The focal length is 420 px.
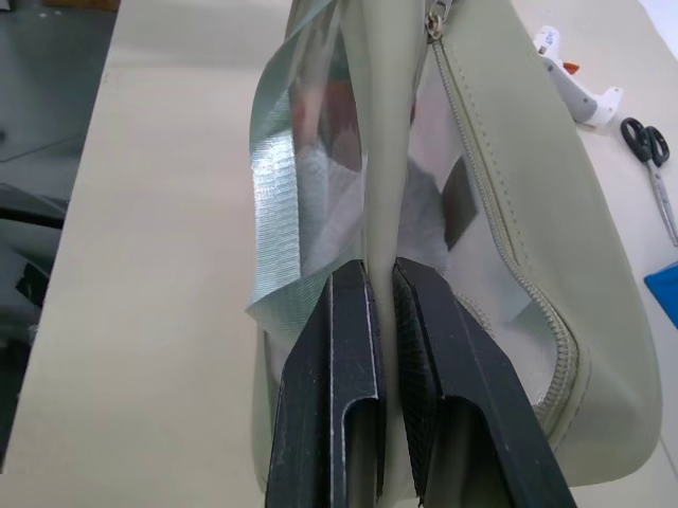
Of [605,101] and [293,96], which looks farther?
[605,101]

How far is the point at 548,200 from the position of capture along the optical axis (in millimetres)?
109

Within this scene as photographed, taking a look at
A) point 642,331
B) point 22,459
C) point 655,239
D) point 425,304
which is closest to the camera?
point 425,304

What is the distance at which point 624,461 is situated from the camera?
0.298ft

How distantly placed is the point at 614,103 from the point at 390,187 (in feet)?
1.67

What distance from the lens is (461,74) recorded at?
0.12m

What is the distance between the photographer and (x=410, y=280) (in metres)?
0.08

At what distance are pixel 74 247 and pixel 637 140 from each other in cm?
55.0

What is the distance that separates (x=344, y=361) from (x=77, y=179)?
255 millimetres

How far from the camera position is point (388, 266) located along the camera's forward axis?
0.09 meters

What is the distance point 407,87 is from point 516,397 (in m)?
0.07

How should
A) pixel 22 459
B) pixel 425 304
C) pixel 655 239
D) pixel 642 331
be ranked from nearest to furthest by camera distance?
1. pixel 425 304
2. pixel 642 331
3. pixel 22 459
4. pixel 655 239

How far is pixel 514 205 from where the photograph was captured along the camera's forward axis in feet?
0.35

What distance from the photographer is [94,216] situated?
0.24m

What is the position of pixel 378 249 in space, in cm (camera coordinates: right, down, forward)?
(0.9, -0.1, 8.6)

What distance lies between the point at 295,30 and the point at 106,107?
7.03 inches

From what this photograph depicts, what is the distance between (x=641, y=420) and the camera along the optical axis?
89mm

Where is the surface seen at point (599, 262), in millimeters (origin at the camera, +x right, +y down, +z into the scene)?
(67, 2, 106)

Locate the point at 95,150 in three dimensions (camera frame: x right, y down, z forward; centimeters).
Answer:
(-15.3, -6.6, 26.6)

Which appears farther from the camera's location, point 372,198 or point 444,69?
point 444,69

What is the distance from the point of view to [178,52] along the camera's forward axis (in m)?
0.33

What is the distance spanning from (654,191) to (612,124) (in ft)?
0.32

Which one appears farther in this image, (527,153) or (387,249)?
(527,153)
